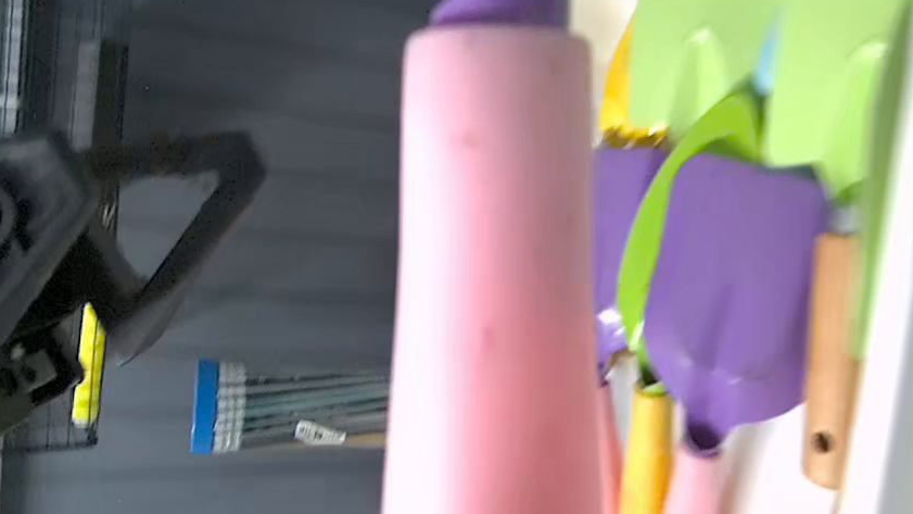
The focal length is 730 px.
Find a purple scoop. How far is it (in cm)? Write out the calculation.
Position in the image: (723, 326)
Opposite edges: (710, 447), (751, 164)
Size in the image = √((751 - 710)² + (447 - 164)²) = 286 px
Actual size ≈ 9.8 cm
Distance from the camera = focal length · actual size / size in the image = 730 · 9.8 / 286 = 25.0 cm
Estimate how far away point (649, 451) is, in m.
0.300
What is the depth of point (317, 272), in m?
0.737
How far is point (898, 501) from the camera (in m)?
0.175
